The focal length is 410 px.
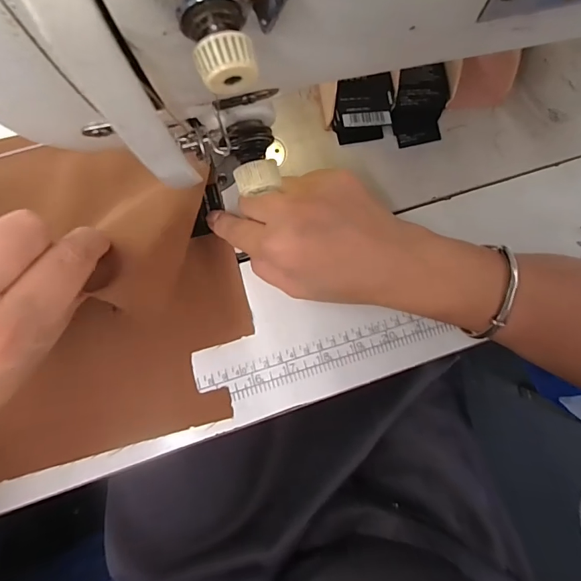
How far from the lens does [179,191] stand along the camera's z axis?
267mm

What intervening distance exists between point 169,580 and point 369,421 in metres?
0.22

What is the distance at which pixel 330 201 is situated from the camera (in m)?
0.23

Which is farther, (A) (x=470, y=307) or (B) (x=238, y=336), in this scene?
(B) (x=238, y=336)

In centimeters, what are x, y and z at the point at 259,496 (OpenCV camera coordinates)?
(-2.6, 18.6, 41.6)

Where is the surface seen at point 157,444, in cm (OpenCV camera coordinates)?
(-9.0, 10.3, 31.0)

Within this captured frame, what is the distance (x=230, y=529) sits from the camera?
398 mm

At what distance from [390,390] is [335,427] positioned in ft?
0.22

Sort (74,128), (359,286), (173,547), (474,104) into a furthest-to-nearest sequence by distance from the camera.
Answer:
(173,547) → (474,104) → (359,286) → (74,128)

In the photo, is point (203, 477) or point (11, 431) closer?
point (11, 431)

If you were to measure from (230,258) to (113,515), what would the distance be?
10.09 inches

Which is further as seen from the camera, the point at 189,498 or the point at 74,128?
the point at 189,498

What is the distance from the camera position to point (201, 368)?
1.014ft

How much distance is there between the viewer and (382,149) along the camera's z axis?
30.6 cm

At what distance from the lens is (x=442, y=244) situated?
0.842 ft

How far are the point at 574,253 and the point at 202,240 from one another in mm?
289

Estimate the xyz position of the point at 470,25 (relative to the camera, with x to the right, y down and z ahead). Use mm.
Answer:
(64, -94, 130)

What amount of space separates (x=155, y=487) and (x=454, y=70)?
42.3cm

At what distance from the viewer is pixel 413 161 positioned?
1.009 ft

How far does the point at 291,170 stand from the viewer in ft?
1.01

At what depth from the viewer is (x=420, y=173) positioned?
1.009ft

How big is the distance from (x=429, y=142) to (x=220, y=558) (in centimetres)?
38.5

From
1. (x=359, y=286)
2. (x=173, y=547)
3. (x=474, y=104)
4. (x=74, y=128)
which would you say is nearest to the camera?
(x=74, y=128)
